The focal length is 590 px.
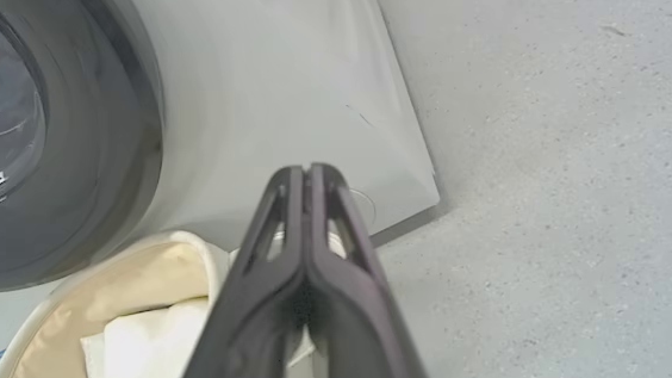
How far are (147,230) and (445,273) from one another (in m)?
0.302

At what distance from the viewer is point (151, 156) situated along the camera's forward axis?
1.521 ft

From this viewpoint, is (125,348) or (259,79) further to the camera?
(125,348)

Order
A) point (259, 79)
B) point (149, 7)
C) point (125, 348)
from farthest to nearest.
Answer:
point (125, 348) > point (259, 79) > point (149, 7)

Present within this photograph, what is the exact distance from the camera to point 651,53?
606 millimetres

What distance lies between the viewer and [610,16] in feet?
2.168

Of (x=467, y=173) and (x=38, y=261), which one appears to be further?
(x=467, y=173)

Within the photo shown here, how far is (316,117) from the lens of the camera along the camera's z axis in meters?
0.506

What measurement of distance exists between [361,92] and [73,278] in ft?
1.200

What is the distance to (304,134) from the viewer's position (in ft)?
1.707

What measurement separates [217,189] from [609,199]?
14.35 inches

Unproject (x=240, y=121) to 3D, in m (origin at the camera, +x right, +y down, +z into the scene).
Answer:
(-0.083, -0.058, 0.497)

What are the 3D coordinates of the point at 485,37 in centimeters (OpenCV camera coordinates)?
(19.6, -19.8, 75.7)

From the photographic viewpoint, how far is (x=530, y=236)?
22.89 inches

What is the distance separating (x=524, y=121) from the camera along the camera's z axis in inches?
25.79

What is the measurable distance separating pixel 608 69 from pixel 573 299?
0.843 feet

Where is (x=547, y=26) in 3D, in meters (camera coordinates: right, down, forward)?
(0.260, -0.199, 0.708)

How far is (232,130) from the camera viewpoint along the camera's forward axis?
50.5cm

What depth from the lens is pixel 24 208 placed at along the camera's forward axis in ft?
1.724

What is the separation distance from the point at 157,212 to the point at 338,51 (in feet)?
0.780

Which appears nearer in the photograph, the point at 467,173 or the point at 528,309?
the point at 528,309

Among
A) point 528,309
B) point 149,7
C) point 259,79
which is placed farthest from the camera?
point 528,309
